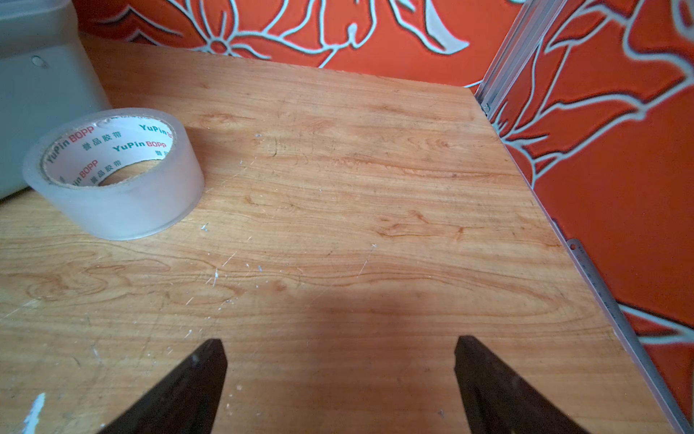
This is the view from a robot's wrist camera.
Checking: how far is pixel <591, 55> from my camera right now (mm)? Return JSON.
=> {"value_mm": 287}
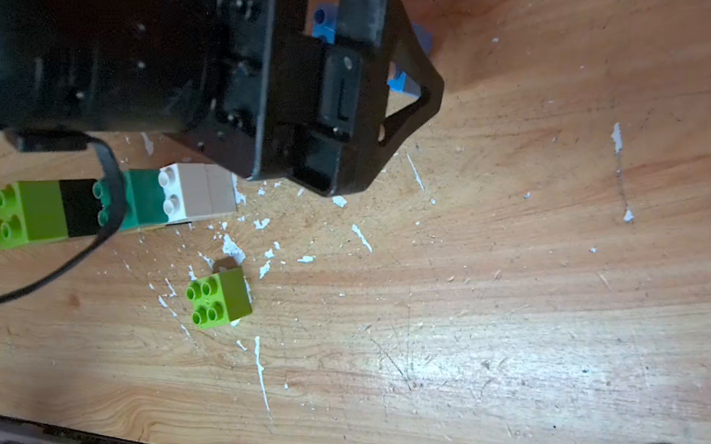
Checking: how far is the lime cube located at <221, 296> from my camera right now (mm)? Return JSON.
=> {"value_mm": 314}
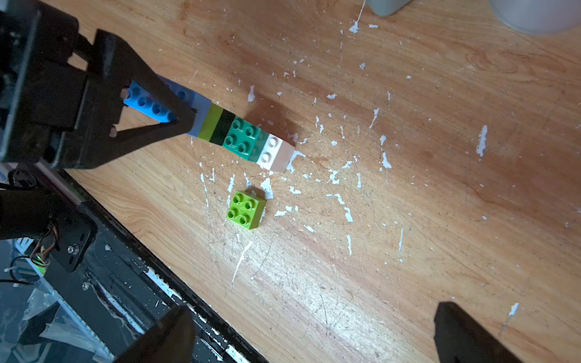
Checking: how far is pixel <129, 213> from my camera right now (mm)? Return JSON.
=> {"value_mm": 385}
